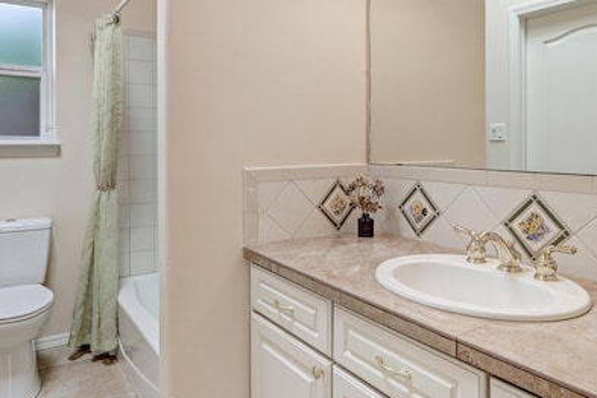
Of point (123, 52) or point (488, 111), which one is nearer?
point (488, 111)

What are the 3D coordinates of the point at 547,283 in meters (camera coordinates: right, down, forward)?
(0.63, 0.21, 1.14)

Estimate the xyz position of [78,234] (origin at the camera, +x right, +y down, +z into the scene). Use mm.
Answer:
(-1346, 207, 2796)

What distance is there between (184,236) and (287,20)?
0.87 m

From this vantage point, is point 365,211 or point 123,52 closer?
point 365,211

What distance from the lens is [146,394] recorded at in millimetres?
2150

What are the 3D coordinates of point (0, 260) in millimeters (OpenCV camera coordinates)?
(-1622, 324, 2511)

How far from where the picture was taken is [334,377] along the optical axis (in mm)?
1236

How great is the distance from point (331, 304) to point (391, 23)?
1.16 meters

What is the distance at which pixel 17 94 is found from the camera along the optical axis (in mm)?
2672

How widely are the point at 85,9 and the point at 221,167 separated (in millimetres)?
1849

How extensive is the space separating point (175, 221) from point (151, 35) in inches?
72.2

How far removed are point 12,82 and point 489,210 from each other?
107 inches

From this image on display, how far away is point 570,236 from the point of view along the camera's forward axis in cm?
123

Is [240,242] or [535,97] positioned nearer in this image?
[535,97]

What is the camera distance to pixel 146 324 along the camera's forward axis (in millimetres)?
2228

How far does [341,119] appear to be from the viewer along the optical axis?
1.80m

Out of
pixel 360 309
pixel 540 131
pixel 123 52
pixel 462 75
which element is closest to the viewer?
pixel 360 309

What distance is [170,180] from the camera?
58.4 inches

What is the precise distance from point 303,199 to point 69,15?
6.58 ft

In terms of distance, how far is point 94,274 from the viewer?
2.63m

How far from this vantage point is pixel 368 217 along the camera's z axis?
175cm

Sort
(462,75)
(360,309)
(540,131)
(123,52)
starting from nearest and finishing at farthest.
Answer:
(360,309) < (540,131) < (462,75) < (123,52)
